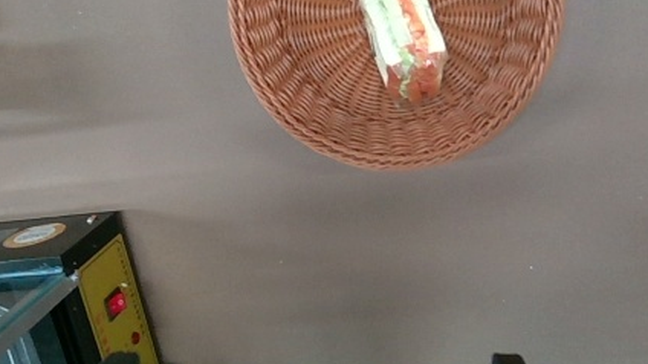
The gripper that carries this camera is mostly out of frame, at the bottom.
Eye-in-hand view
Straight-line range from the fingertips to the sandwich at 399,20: 0.37 meters.
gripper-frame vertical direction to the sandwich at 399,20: Up.
